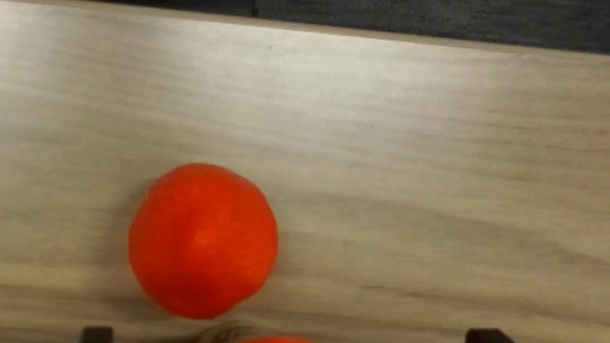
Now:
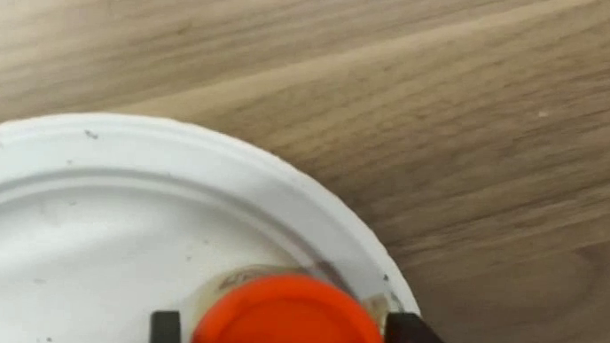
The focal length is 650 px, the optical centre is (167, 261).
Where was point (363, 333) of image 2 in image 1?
moved
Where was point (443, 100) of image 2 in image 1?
out of view
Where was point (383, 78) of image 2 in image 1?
out of view
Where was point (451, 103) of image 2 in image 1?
out of view
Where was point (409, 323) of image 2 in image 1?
on the gripper
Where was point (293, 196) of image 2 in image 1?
out of view
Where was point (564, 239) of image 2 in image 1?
out of view
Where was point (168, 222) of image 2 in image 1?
out of view
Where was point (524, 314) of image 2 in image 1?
out of view
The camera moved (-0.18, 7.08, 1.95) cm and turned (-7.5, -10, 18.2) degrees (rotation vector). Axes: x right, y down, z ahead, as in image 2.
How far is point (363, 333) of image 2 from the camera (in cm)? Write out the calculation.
Match in image 1: it moved, so can't triangulate
Estimated depth ≈ 16.5 cm
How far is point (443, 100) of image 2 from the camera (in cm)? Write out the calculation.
Match in image 1: out of view, so can't triangulate
Estimated depth ≈ 20.3 cm
